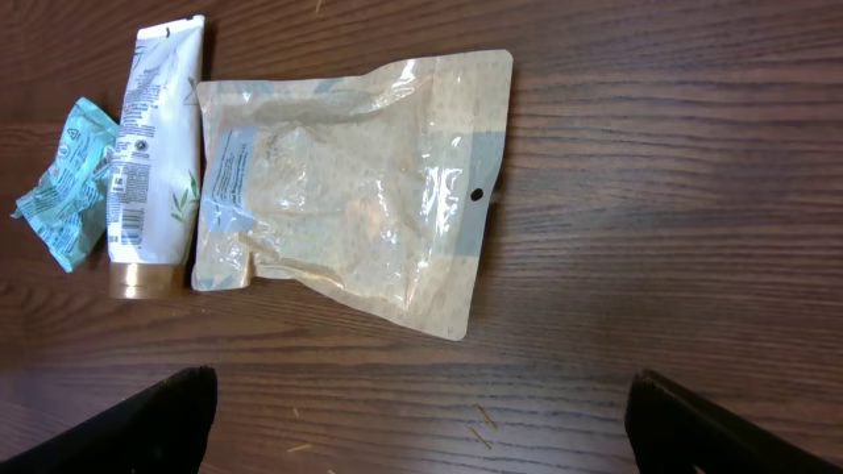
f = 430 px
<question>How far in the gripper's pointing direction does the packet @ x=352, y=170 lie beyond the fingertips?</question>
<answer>191mm</answer>
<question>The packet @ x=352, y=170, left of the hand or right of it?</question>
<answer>left</answer>
